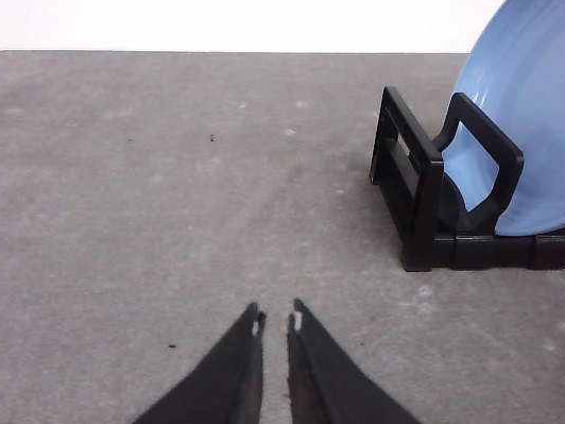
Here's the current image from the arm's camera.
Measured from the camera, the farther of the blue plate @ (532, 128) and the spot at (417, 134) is the blue plate @ (532, 128).
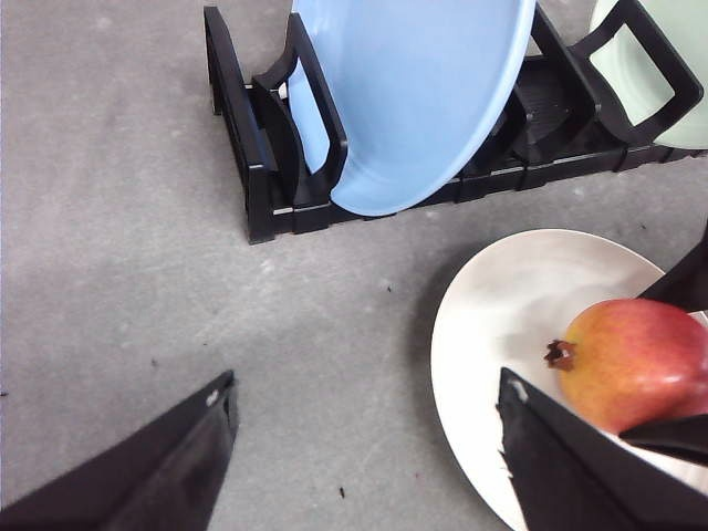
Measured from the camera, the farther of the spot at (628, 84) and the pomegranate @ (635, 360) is the spot at (628, 84).
